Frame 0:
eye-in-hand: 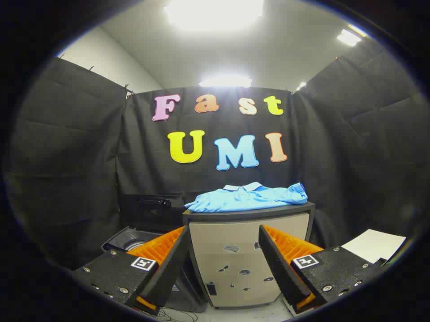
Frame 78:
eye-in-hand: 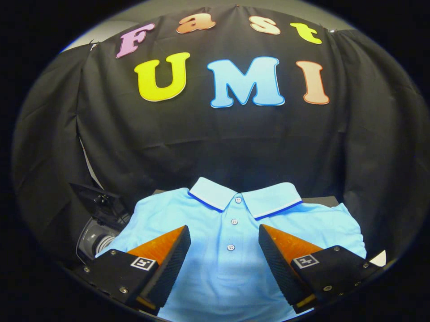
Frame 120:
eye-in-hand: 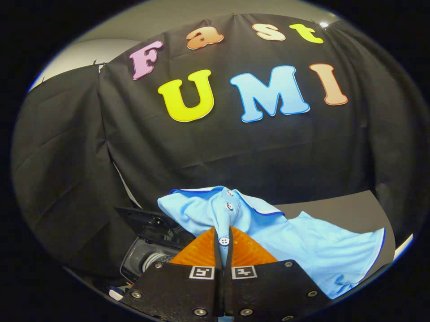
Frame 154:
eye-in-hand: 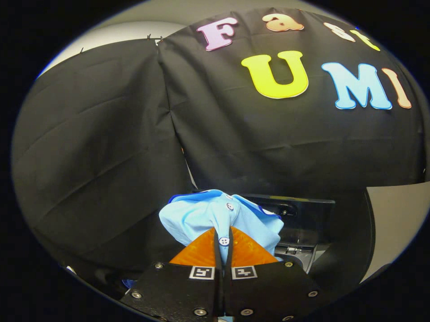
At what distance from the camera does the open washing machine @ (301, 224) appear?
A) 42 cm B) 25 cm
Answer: B) 25 cm
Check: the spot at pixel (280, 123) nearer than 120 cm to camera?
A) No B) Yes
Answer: B) Yes
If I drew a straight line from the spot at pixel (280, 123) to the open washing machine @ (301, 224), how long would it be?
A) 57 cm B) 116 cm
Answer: A) 57 cm
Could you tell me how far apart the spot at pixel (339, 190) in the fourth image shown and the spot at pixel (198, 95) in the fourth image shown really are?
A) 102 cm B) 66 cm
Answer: A) 102 cm
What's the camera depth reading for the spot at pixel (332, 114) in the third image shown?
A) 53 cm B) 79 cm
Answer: A) 53 cm
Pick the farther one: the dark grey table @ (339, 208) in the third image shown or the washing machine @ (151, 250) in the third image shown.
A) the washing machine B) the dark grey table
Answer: A) the washing machine
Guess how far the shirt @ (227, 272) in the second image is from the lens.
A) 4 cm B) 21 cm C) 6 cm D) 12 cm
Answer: D) 12 cm
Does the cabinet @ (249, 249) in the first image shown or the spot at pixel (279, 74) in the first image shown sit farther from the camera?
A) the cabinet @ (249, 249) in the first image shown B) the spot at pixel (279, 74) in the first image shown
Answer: B) the spot at pixel (279, 74) in the first image shown
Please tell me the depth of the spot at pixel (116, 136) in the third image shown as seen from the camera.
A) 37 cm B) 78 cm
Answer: B) 78 cm
